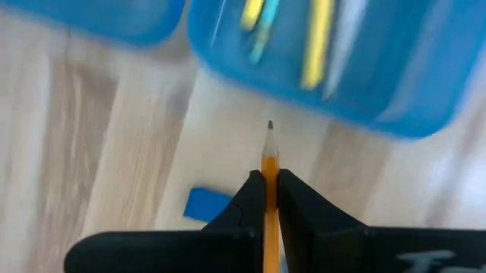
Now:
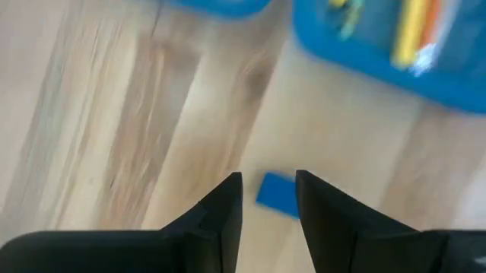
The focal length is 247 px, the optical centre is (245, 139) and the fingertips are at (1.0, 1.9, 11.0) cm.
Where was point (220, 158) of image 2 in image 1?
[148, 177]
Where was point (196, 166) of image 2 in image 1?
[126, 186]
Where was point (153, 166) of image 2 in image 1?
[83, 189]
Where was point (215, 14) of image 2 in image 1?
[126, 43]
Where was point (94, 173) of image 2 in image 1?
[23, 200]
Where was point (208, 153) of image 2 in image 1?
[136, 173]
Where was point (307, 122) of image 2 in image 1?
[228, 138]
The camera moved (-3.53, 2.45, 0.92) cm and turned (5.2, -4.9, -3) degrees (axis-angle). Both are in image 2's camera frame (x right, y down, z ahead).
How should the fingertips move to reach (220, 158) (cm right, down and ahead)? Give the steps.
Match in image 1: (148, 177)
Lens distortion: small
Without the rotation = (148, 177) rotated by (-5.2, 4.9, 3) degrees = (168, 194)
Shift in x = 168 − 220 = -52 px
Pixels from centre = 168 − 245 = -77 px
Depth = (focal length × move right − pixels from centre × move ahead) ÷ shift = (247 × (-3.53) − (-77) × 0.92) ÷ (-52) = (-871.91 − (-70.84)) ÷ (-52) = -801.07 ÷ (-52) = 15.4 cm
Right of the camera = (x − centre x) × depth ÷ focal length = (220 − 245) × 15.4 ÷ 247 = -1.6 cm
Down from the camera = (y − centre y) × depth ÷ focal length = (158 − 139) × 15.4 ÷ 247 = 1.2 cm
From the fingertips = (right, down, depth) − fingertips = (-1.6, 1.2, 15.4) − (1.0, 1.9, 11.0) = (-2.6, -0.7, 4.4) cm
Would the fingertips close on that exact spot? no
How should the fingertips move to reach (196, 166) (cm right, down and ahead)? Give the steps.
Match in image 1: (126, 186)
Lens distortion: small
Without the rotation = (126, 186) rotated by (-5.2, 4.9, 3) degrees = (146, 202)
Shift in x = 146 − 196 = -50 px
Pixels from centre = 146 − 245 = -99 px
Depth = (focal length × move right − pixels from centre × move ahead) ÷ shift = (247 × (-3.53) − (-99) × 0.92) ÷ (-50) = (-871.91 − (-91.08)) ÷ (-50) = -780.83 ÷ (-50) = 15.6 cm
Right of the camera = (x − centre x) × depth ÷ focal length = (196 − 245) × 15.6 ÷ 247 = -3.1 cm
Down from the camera = (y − centre y) × depth ÷ focal length = (166 − 139) × 15.6 ÷ 247 = 1.7 cm
From the fingertips = (right, down, depth) − fingertips = (-3.1, 1.7, 15.6) − (1.0, 1.9, 11.0) = (-4.1, -0.2, 4.6) cm
Would the fingertips close on that exact spot? no
